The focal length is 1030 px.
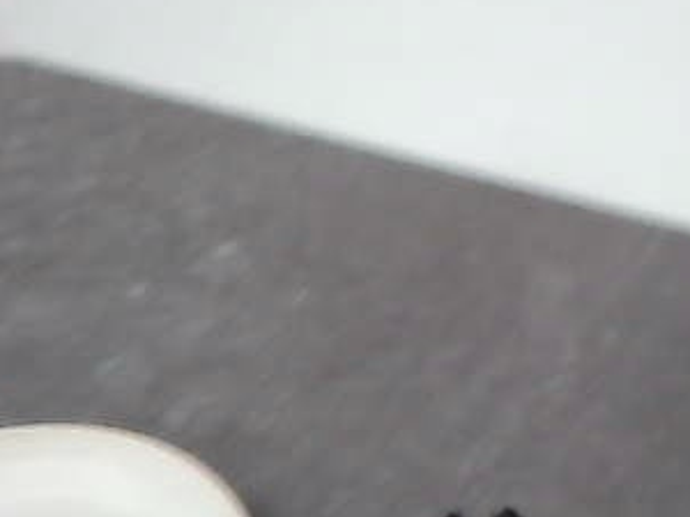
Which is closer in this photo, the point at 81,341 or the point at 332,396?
the point at 332,396

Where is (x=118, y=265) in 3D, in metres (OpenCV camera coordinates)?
(-0.151, 0.005, 0.724)

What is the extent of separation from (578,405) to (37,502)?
11.27 inches

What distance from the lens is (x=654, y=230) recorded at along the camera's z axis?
767 millimetres

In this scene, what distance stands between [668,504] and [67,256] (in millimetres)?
435

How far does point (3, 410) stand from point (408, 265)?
275 mm

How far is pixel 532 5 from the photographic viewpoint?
2.472 feet

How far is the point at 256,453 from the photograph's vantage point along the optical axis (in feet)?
1.800

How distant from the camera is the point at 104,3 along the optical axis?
0.973 m

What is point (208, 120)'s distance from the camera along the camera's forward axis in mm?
950

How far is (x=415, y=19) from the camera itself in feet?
2.665

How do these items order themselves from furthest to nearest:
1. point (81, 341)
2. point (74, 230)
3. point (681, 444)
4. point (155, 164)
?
point (155, 164)
point (74, 230)
point (81, 341)
point (681, 444)

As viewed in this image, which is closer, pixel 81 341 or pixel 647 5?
pixel 81 341

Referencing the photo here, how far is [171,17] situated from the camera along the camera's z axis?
94.1cm

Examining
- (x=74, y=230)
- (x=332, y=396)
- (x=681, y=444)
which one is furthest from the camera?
(x=74, y=230)

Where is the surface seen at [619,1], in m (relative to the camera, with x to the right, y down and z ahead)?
(0.192, -0.181, 0.717)

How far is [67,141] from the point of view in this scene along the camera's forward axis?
0.906 metres

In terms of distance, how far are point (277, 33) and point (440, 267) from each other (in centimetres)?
28.6

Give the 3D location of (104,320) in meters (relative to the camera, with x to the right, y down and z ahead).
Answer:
(-0.146, 0.039, 0.663)

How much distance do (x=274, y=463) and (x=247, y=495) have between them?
27mm

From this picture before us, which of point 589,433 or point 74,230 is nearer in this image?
point 589,433

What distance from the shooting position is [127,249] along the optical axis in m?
0.743

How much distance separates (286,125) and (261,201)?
138 millimetres
